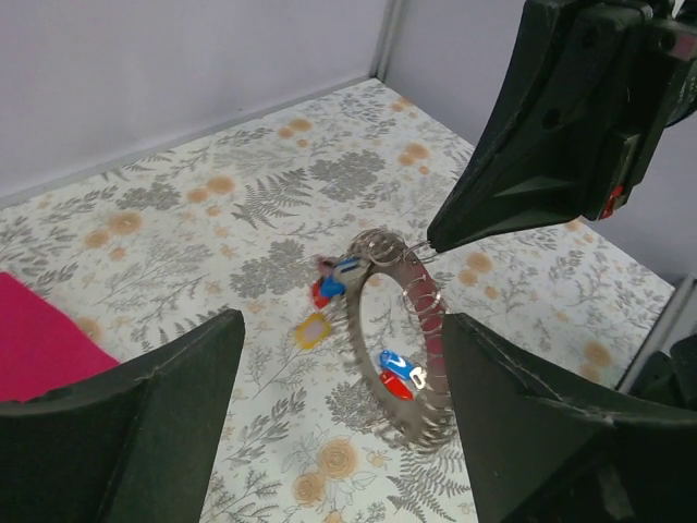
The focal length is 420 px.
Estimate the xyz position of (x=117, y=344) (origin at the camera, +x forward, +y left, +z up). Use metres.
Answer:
(0.466, 0.259, -0.086)

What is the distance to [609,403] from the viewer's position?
0.070 meters

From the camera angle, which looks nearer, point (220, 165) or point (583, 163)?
point (583, 163)

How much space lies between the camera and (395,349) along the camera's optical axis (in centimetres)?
52.6

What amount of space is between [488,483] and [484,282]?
0.542 metres

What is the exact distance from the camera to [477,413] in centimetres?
11.2

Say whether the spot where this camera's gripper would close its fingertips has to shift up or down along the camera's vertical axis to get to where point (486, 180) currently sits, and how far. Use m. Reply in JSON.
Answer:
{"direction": "up", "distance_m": 0.060}

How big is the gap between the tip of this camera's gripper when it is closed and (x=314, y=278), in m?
0.423

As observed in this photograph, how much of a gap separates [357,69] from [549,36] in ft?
2.695

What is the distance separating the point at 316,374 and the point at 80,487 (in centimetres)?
43.5

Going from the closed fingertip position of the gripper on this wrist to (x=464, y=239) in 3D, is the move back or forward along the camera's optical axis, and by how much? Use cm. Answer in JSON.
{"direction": "forward", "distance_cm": 7.4}

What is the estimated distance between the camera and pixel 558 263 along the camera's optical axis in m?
0.676

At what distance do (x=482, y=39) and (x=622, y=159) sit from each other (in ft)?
2.281

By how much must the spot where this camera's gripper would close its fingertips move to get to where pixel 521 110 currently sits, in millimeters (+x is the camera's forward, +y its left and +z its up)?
(46, -83, 91)

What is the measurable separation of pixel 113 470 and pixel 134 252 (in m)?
0.535

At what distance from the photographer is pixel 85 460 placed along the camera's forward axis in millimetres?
61

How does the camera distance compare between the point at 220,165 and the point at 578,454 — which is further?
the point at 220,165

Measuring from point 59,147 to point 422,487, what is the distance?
25.14 inches

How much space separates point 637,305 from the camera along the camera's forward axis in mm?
650

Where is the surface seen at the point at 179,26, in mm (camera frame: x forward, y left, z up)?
(592, 243, 340)

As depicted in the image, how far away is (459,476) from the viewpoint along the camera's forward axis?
44.7 cm

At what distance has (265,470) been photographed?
1.368ft

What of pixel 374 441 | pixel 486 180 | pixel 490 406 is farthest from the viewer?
pixel 374 441

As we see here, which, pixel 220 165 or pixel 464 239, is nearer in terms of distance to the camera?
pixel 464 239

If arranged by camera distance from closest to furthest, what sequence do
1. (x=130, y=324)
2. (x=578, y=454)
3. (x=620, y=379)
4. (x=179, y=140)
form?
(x=578, y=454)
(x=130, y=324)
(x=620, y=379)
(x=179, y=140)

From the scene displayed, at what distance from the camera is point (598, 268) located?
68.4 centimetres

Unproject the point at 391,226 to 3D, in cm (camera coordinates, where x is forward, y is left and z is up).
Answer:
(65.8, -6.3, 6.4)
